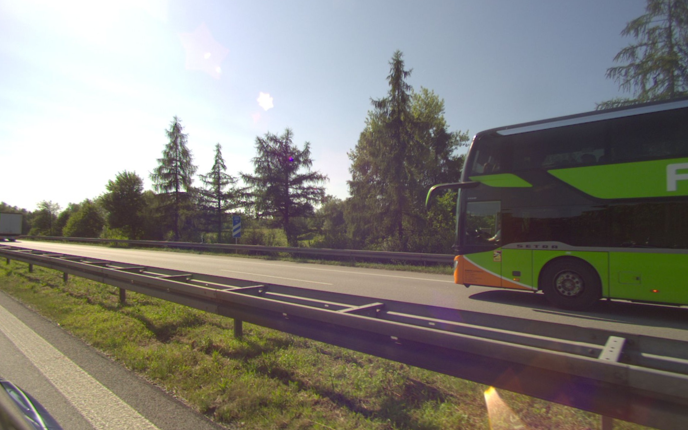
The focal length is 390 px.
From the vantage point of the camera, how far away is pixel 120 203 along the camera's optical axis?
1656 inches

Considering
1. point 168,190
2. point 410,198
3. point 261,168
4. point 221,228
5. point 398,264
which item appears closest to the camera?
point 398,264

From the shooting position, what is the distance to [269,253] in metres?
27.5

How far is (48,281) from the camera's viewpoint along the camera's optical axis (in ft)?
33.8

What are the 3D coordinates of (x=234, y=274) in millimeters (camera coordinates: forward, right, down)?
(13592, -3868, 2056)

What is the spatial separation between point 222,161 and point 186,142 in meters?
7.47

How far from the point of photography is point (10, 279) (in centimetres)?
1049

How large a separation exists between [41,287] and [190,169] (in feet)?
110

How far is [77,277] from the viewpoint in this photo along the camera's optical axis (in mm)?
11171

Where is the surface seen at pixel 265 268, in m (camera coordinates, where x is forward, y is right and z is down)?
(16.75, -3.44, 2.25)

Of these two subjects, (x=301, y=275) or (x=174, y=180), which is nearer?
(x=301, y=275)

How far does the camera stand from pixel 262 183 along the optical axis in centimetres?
2613

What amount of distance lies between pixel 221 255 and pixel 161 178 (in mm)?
15904

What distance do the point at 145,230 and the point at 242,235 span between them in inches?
791

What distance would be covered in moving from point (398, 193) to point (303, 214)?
7.76 m

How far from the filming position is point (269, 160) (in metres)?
28.0

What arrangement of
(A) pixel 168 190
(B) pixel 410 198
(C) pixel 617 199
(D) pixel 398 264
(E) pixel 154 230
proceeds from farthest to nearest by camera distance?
(E) pixel 154 230 → (A) pixel 168 190 → (B) pixel 410 198 → (D) pixel 398 264 → (C) pixel 617 199

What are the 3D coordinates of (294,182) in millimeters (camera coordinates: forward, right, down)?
(26893, -3474, -2211)

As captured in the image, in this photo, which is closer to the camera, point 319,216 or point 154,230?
point 319,216

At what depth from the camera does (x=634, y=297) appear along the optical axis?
707 centimetres

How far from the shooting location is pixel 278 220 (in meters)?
27.4

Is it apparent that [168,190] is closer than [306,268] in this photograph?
No

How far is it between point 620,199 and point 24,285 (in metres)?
13.2
